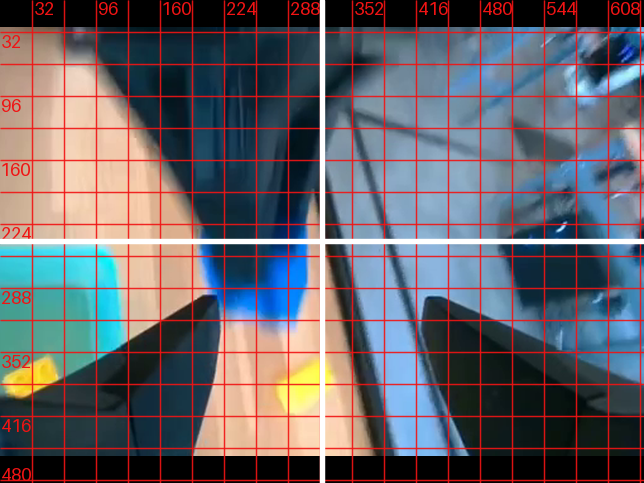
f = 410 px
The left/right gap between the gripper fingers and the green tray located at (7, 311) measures 0.230 m to the left.
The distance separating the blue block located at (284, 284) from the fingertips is 0.030 m.
